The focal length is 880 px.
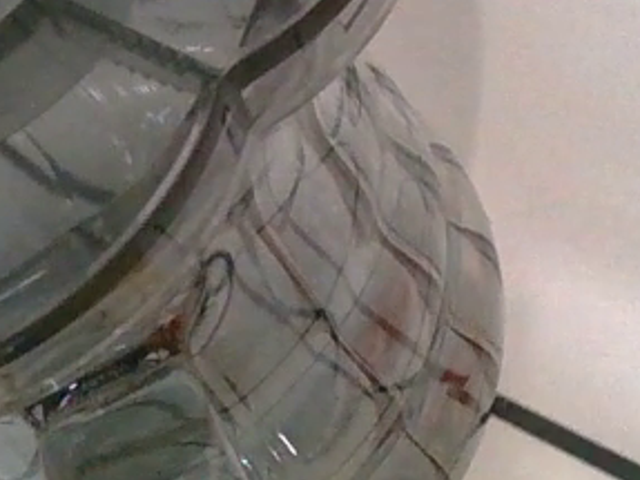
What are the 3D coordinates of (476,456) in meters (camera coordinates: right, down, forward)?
(0.026, 0.036, 0.146)

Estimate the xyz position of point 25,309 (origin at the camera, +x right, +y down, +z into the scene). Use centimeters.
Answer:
(-2.2, 0.5, 6.5)

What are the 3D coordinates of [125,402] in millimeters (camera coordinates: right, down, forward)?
(-16, 13, 71)

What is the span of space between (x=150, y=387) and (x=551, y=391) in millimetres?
94

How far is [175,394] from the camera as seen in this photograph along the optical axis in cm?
7.3

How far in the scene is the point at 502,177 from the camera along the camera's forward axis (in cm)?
17.0

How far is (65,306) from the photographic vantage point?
6.6 centimetres

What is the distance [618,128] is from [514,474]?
0.070m

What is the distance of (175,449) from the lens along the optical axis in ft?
0.231

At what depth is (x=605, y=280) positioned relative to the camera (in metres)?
0.157

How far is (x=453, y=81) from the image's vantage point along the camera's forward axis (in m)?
0.182

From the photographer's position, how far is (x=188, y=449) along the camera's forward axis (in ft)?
0.232

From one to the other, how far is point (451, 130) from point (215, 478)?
11.9 cm

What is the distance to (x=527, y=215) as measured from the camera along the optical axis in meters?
0.165

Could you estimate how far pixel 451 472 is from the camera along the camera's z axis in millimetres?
140
